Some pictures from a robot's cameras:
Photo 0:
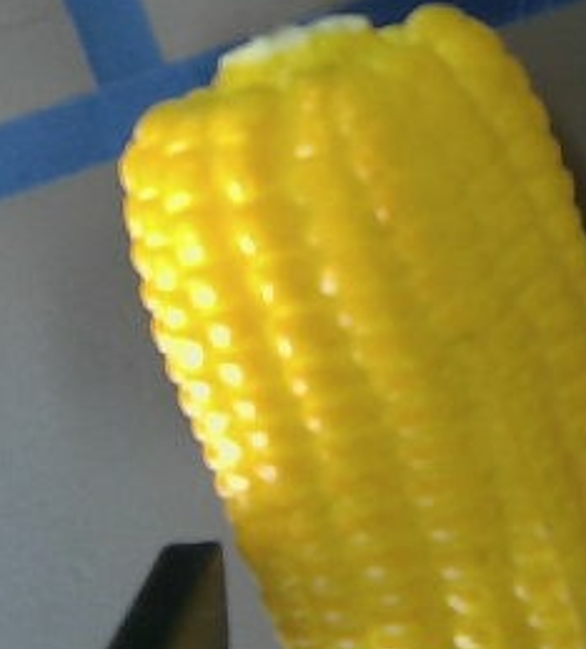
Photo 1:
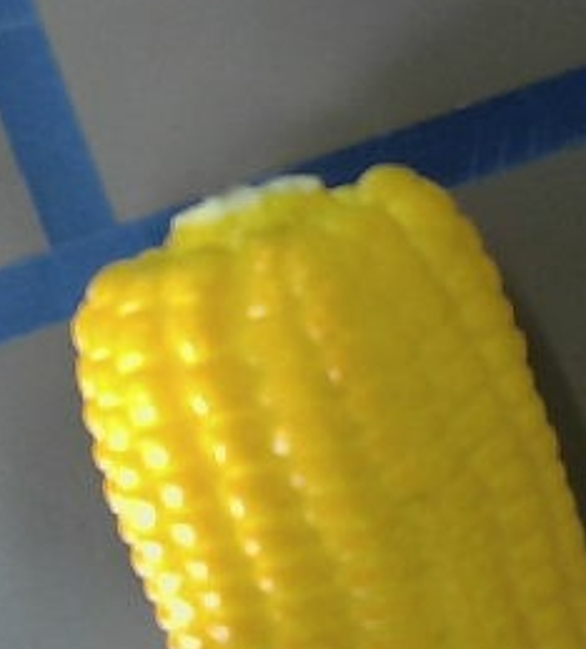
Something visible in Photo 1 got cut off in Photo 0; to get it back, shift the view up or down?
Up
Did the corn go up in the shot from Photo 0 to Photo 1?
No
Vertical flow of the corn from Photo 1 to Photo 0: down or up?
Up
